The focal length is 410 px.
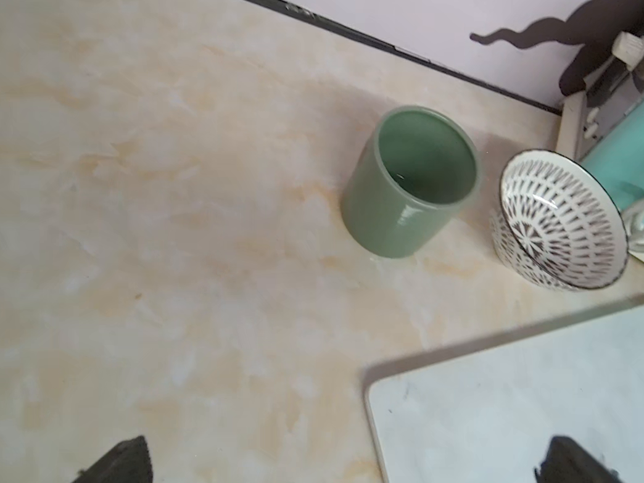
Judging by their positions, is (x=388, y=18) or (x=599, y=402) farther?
(x=388, y=18)

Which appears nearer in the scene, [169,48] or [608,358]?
[608,358]

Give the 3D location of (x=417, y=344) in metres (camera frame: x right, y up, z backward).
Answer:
(0.070, -0.069, -0.296)

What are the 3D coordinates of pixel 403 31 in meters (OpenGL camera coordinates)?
(0.090, 0.214, -0.442)

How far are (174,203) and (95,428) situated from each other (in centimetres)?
13.7

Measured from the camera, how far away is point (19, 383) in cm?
23.2

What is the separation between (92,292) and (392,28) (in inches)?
14.71

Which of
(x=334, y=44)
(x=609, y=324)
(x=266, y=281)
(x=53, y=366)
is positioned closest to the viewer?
(x=53, y=366)

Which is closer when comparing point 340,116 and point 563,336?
point 563,336

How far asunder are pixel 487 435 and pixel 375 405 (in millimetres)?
78

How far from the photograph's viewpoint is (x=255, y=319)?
0.276 meters

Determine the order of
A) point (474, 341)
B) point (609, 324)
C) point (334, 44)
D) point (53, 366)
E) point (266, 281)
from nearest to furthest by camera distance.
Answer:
point (53, 366) < point (266, 281) < point (474, 341) < point (609, 324) < point (334, 44)

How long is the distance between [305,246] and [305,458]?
0.131 meters

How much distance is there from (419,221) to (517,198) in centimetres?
13.7

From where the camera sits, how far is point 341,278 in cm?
30.3

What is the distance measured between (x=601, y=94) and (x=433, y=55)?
17.3cm

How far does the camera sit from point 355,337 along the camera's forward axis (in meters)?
0.287

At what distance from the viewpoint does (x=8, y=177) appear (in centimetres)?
27.6

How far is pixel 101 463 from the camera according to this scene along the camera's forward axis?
3.34 inches

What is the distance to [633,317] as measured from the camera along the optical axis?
34.3 cm

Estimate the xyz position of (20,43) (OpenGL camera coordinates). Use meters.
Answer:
(-0.226, 0.140, -0.319)

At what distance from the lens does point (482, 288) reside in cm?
33.0

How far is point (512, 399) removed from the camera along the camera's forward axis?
28.5 cm
